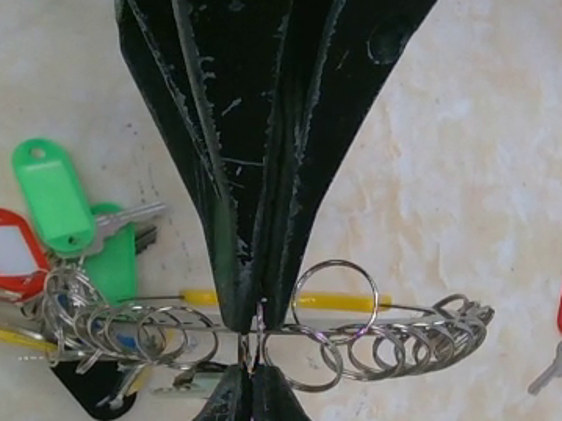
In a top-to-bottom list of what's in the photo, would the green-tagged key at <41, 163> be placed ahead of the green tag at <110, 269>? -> yes
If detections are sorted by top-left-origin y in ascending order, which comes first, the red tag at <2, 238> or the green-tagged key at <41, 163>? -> the green-tagged key
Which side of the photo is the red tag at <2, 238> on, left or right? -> left
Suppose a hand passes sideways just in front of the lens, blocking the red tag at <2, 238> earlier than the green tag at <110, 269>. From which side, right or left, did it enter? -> left
